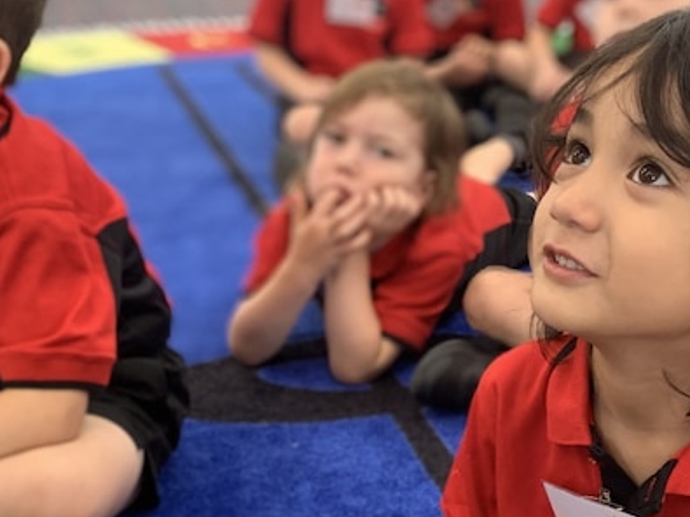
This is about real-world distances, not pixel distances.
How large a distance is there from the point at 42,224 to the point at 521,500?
487 mm

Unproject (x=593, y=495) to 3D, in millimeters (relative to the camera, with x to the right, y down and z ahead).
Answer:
(147, 141, 666)

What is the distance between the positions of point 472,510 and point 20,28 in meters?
0.62

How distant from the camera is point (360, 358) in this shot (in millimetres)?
1363

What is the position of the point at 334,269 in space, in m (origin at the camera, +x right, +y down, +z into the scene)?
(-0.01, 0.01, 1.36)

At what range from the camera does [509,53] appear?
2.47 meters

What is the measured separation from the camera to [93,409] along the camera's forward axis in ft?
3.55

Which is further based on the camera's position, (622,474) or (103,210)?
(103,210)

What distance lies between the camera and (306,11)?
231cm

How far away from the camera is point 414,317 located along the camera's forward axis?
137cm

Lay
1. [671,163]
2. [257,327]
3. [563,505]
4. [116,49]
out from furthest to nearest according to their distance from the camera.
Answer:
[116,49], [257,327], [563,505], [671,163]

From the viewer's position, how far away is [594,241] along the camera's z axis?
574mm

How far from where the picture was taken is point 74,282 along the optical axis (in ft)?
3.25

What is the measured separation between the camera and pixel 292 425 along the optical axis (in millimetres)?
1304

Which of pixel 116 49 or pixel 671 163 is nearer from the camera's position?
pixel 671 163

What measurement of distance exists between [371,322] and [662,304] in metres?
0.80

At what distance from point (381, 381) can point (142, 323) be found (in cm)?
38

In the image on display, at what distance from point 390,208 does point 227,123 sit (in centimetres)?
121

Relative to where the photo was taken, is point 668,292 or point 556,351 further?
point 556,351

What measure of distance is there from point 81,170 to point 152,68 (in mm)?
1844

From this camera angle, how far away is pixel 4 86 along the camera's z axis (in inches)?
41.5

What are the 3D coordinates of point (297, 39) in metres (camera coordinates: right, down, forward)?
(-0.10, -0.45, 2.35)

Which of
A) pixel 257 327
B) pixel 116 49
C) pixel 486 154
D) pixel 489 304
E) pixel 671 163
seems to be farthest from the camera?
pixel 116 49
